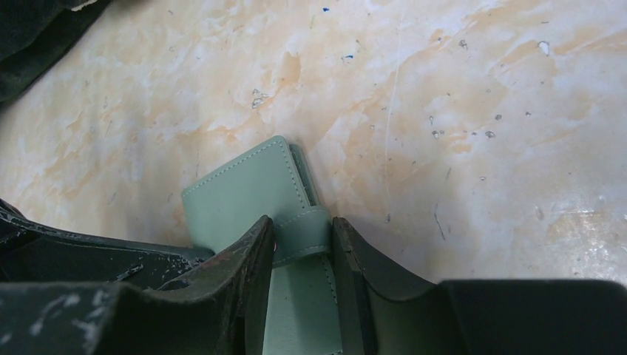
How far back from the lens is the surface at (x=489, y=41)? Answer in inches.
Approx. 5.3 inches
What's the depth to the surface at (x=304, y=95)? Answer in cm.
Approx. 17.4 centimetres
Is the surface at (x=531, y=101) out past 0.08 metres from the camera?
Yes
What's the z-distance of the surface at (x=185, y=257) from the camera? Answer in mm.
Approx. 157 millimetres
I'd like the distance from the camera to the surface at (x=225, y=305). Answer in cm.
Approx. 6.2 centimetres
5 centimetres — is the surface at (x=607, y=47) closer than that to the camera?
No
